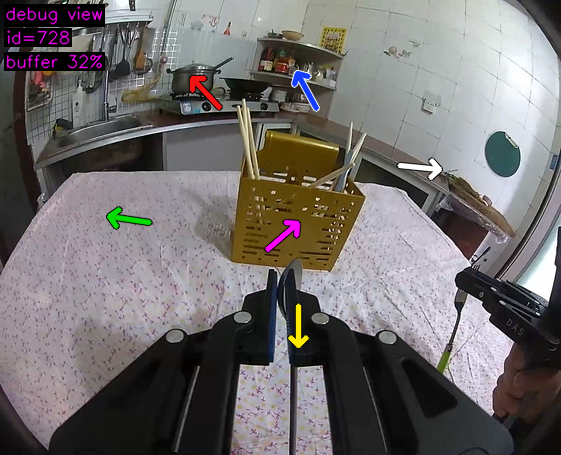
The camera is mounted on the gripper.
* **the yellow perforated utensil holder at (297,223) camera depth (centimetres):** 26
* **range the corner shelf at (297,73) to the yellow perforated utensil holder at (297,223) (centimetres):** 176
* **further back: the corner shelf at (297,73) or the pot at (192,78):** corner shelf
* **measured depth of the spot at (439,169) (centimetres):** 122
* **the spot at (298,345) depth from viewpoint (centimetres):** 7
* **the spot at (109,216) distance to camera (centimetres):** 29
